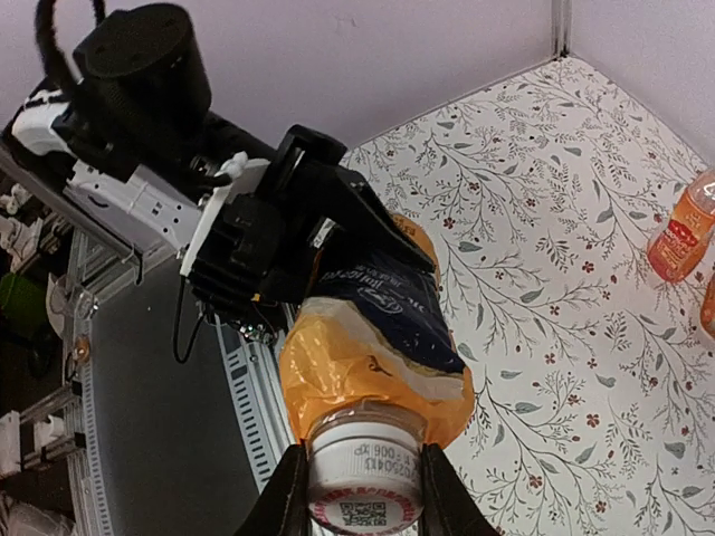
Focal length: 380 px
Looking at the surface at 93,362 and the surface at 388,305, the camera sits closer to the surface at 388,305.
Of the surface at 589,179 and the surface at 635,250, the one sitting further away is the surface at 589,179.
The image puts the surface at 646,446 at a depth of 32 centimeters.
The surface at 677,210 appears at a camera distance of 31 centimeters.
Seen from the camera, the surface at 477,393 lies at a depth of 42 centimeters.
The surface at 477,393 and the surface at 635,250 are 30 centimeters apart.
